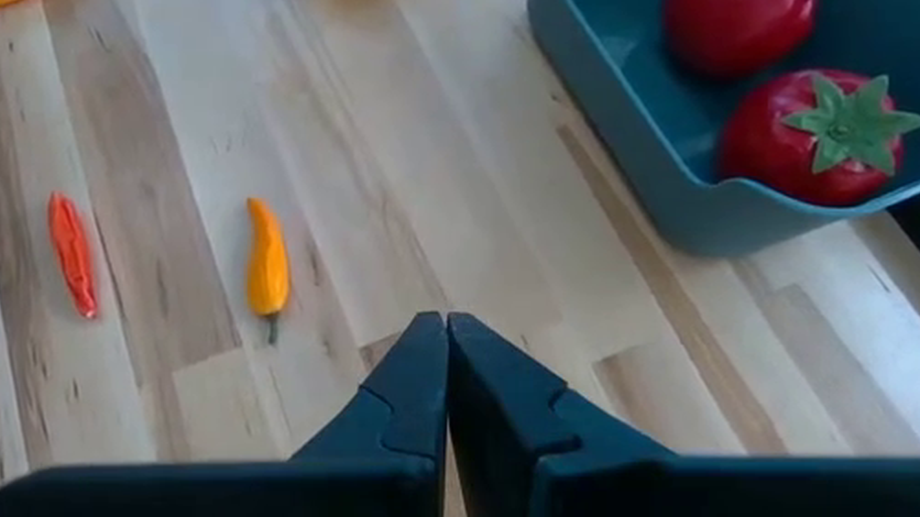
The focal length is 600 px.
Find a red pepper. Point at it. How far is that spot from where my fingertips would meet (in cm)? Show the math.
Where the fingertips would meet: at (454, 336), depth ≈ 10.9 cm
Red pepper: at (66, 231), depth ≈ 25.1 cm
Ahead = object depth - fingertip depth = 25.1 - 10.9 = 14.2 cm
Right of the fingertips ≈ -15.1 cm
Down from the fingertips ≈ -2.0 cm
Distance = √(ahead² + right² + down²) = √(14.2² + (-15.1)² + (-2.0)²) = 20.8 cm
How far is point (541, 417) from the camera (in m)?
0.067
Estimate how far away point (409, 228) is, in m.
0.276
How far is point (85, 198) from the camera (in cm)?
26.8
